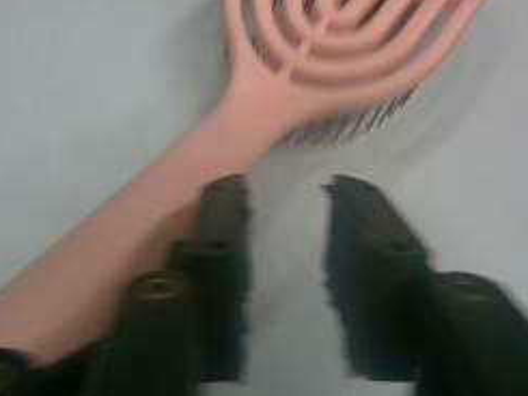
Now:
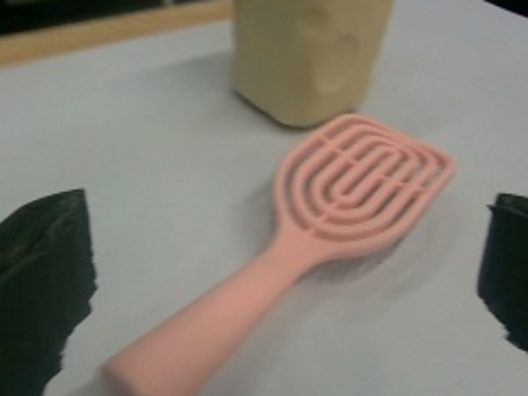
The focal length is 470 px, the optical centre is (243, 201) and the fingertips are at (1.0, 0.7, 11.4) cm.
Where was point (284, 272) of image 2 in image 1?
[246, 140]
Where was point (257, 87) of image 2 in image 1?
out of view
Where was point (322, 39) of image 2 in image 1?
out of view
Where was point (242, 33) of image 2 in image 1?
out of view
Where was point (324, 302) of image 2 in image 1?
[307, 177]
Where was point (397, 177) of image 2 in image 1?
out of view
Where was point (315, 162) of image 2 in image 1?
out of view
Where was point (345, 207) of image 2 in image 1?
[339, 30]
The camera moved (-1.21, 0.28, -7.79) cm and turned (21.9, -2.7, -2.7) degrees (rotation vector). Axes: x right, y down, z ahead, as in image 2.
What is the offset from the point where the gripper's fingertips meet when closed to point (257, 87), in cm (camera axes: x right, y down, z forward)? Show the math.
Same point in image 1: out of view, so can't triangulate
Depth ~ 32.1 cm
Right of the camera = (x - centre x) * depth / focal length = (257 - 243) * 32.1 / 470 = 1.0 cm
Down from the camera = (y - centre y) * depth / focal length = (87 - 201) * 32.1 / 470 = -7.8 cm
Offset = (right, down, depth) - fingertips = (1.0, -7.8, 32.1) - (1.0, 0.7, 11.4) = (0.0, -8.5, 20.7) cm
Would the fingertips close on that exact spot? no
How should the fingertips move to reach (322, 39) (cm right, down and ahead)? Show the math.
Same point in image 1: out of view, so can't triangulate
Depth ~ 27.5 cm
Right of the camera = (x - centre x) * depth / focal length = (322 - 243) * 27.5 / 470 = 4.6 cm
Down from the camera = (y - centre y) * depth / focal length = (39 - 201) * 27.5 / 470 = -9.5 cm
Offset = (right, down, depth) - fingertips = (4.6, -9.5, 27.5) - (1.0, 0.7, 11.4) = (3.6, -10.2, 16.1) cm
Would the fingertips close on that exact spot? no
